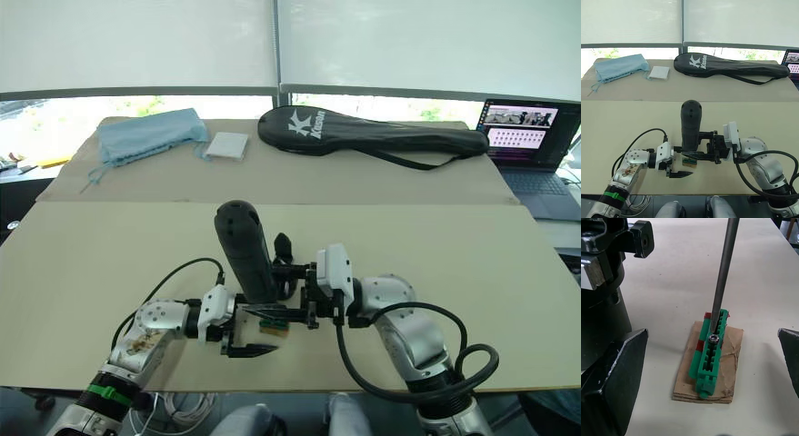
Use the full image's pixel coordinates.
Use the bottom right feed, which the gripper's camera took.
Input: I want the one farther from the camera, the spot at pixel x=700, y=371 or the spot at pixel x=771, y=257.
Output: the spot at pixel x=771, y=257
Input: I want the one farther from the camera, the spot at pixel x=761, y=355 or the spot at pixel x=756, y=279.
Output: the spot at pixel x=756, y=279
Input: I want the one farther from the camera, the spot at pixel x=646, y=223 or the spot at pixel x=657, y=380.
Output: the spot at pixel x=657, y=380
Input: How much distance separates the camera from the screw at x=713, y=337? (Unit: centimeters) No need to be exact.
Output: 9 cm
Input: Camera distance of the green block at x=710, y=353? (Unit: centimeters) No need to be exact.
Output: 9 cm
Input: Camera-to-spot at pixel x=768, y=380 range? (Unit: centimeters) No need to be exact.
Output: 10 cm
